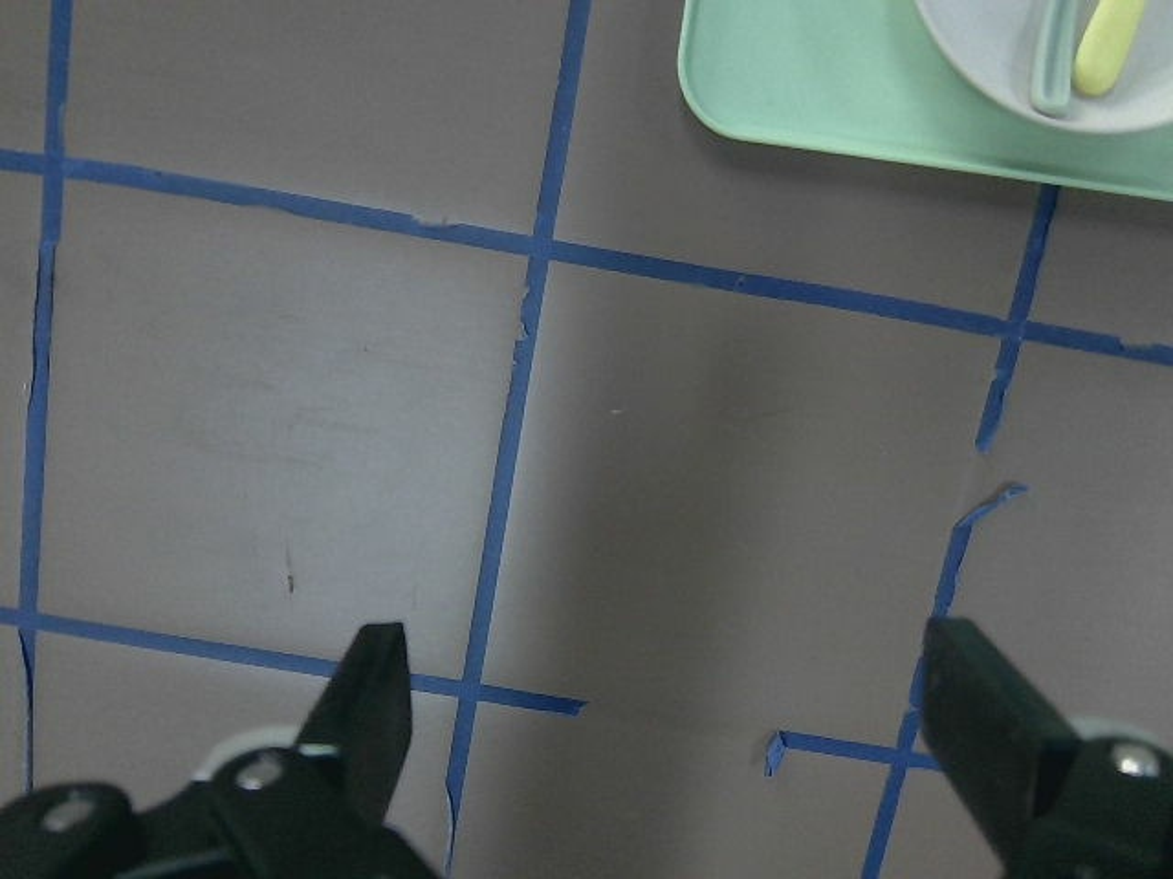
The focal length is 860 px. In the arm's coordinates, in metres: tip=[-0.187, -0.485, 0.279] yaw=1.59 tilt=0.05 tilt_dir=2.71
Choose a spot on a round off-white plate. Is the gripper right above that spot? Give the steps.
Round off-white plate: at (986, 37)
Spot straight below the gripper: (624, 426)
Offset right in the image ~ 0.170 m
Offset up in the image ~ 0.183 m
Image right, in the arm's axes = (cos(yaw), sin(yaw)) = (cos(1.59), sin(1.59)) = (-0.019, 1.000)
Image up, in the arm's axes = (-sin(yaw), cos(yaw)) = (-1.000, -0.019)
Move = offset right * image right + offset up * image up = 0.170 * (-0.019, 1.000) + 0.183 * (-1.000, -0.019) = (-0.186, 0.167) m
Goal = tip + move = (-0.187, -0.485) + (-0.186, 0.167) = (-0.373, -0.318) m
Length of the move = sqrt((-0.186)**2 + 0.167**2) = 0.250 m
Lined up (within 0.02 m)? 0.250 >= 0.02, so no
